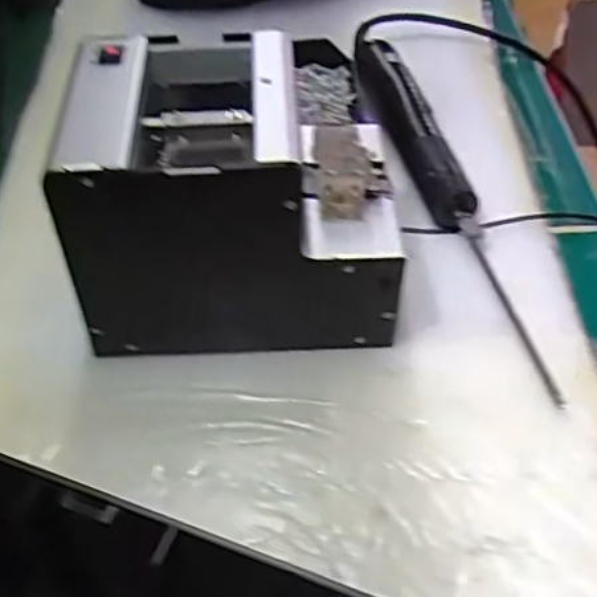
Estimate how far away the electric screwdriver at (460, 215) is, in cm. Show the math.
Edges: (363, 39), (563, 406)
Physical size across the line of sight ≈ 28.6 cm
Apparent size = √((563 − 363)² + (406 − 39)²) = 418 px
Focal length ≈ 760 px
Depth = focal length × physical size ÷ apparent size = 760 × 28.6 ÷ 418 = 52.0 cm
